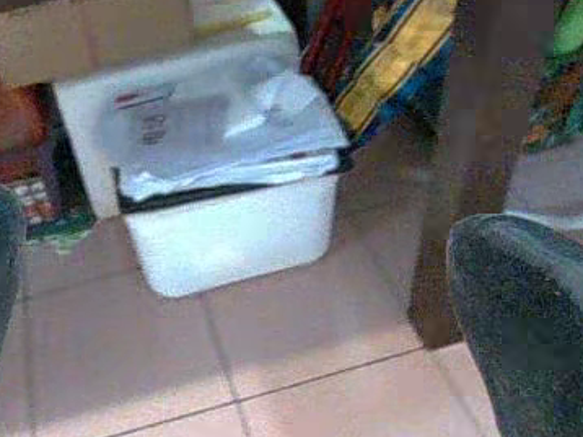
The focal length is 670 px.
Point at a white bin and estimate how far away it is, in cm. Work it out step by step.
Position in the image: (197, 245)
Edge pixels: (139, 256), (331, 220)
Span in the image = √((331 - 139)² + (256 - 220)²) = 195 px
True span ≈ 28.3 cm
Distance = focal length · true span / span in the image = 670 · 28.3 / 195 = 97.2 cm
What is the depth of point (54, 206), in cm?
114.4
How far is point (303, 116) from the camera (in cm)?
90.1
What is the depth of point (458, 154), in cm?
69.5
